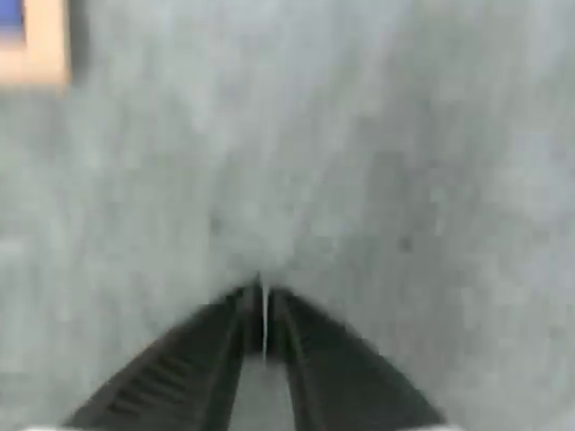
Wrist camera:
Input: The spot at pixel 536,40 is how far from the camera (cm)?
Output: 15.4
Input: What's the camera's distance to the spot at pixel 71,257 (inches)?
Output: 5.1
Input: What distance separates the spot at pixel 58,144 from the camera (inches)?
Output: 5.1
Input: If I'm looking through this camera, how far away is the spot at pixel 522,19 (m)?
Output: 0.154
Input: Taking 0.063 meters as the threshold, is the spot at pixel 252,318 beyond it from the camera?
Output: Yes
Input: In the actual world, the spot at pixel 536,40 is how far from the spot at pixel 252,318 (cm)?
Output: 12.8
